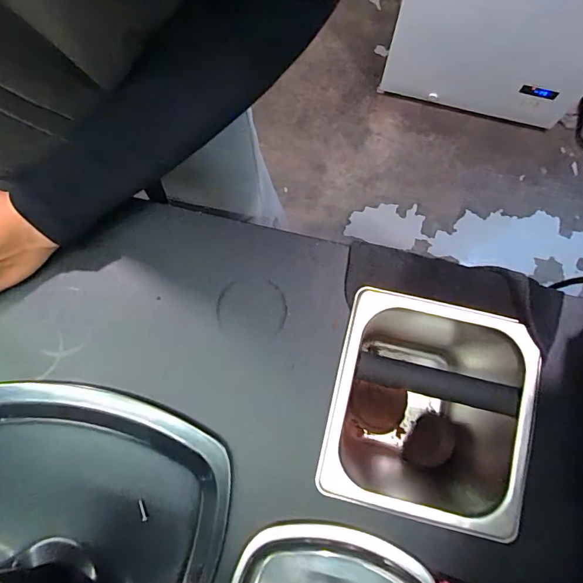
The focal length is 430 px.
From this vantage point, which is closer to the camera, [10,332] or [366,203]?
[10,332]

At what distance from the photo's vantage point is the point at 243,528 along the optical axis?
0.339 metres

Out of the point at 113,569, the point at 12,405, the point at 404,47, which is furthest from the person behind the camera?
the point at 404,47

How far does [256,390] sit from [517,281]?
0.244 metres

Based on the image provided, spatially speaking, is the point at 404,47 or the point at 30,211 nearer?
the point at 30,211

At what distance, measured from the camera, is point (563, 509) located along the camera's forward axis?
1.089ft

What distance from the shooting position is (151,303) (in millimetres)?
382

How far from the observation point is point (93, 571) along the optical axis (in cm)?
33.1

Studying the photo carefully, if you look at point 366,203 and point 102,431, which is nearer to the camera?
point 102,431

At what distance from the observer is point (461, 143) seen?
137.1cm

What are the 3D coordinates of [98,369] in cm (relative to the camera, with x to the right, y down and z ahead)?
(-17.0, 6.9, 37.6)

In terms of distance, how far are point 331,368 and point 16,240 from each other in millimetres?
281

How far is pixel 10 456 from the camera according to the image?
14.16 inches

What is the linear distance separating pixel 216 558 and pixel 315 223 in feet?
3.675

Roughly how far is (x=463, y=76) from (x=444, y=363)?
3.844ft

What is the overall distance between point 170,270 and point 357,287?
0.170 meters

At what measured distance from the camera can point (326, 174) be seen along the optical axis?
4.641 feet

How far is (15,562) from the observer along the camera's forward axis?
0.333m

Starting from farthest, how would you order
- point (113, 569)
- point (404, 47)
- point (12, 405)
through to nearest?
point (404, 47) > point (12, 405) > point (113, 569)

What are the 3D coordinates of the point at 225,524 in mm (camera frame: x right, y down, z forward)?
(-52, 184, 338)

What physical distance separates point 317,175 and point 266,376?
3.775 ft

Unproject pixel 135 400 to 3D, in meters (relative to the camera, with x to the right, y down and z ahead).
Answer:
(-0.135, 0.094, 0.369)

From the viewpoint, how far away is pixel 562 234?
1.361 metres
